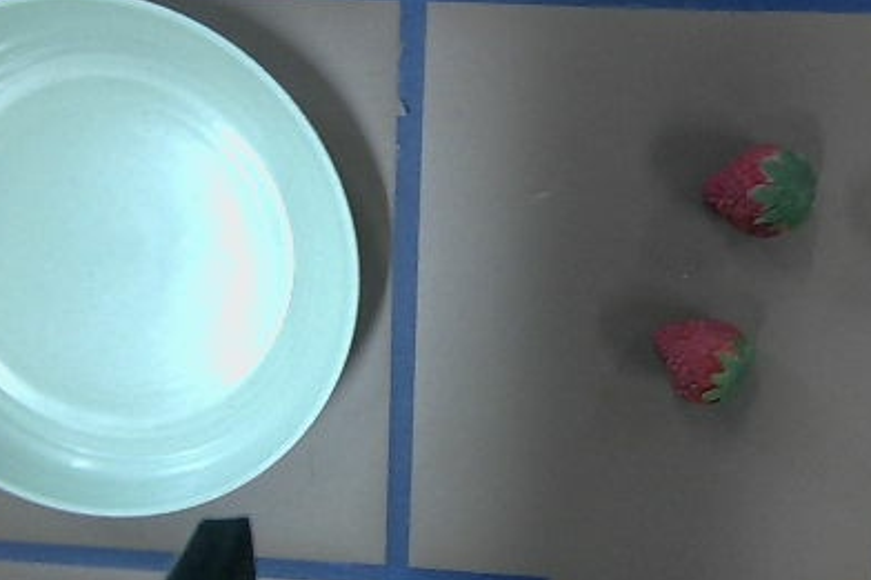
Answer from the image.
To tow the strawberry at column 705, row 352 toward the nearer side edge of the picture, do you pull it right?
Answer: Yes.
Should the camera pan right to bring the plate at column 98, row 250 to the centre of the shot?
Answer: No.
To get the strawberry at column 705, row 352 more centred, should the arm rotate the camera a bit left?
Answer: No.
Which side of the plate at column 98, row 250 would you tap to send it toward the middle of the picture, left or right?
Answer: Left.
